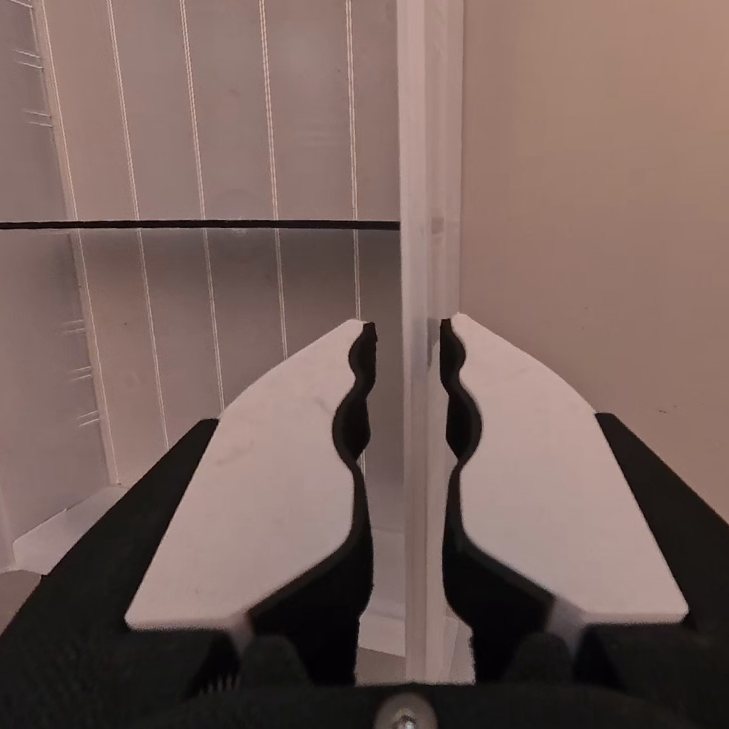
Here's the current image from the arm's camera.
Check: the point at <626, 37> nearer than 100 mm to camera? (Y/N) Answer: N.
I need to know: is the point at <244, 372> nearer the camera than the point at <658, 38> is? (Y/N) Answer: N.
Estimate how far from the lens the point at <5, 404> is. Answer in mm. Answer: Somewhere near 247 mm.
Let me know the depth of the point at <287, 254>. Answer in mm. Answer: 223 mm, roughly.
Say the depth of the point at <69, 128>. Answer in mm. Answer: I'd say 247 mm.
